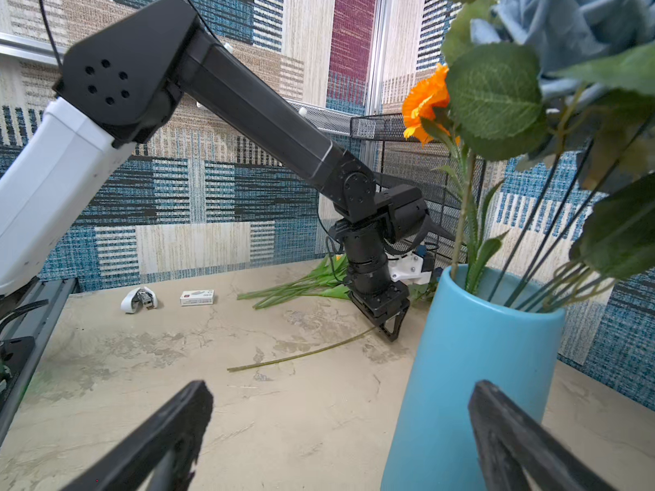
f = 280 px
Query: Next: the spot at pixel <651, 47> or the spot at pixel <215, 476>, which is closer to the camera?
Result: the spot at pixel <651, 47>
Query: Give me the depth of the spot at pixel <194, 399>. (Unit: cm)
Result: 8.9 cm
Query: Depth to the spot at pixel <256, 128>, please. (Unit: cm)
Result: 28.6 cm
Query: Tell me how far into the scene the spot at pixel <634, 378> sits, measured from the camera. (Unit: cm)
Result: 41.8 cm
Query: Tell me the distance from the viewpoint to the spot at pixel <111, 421>. (Unit: cm)
Result: 31.7 cm
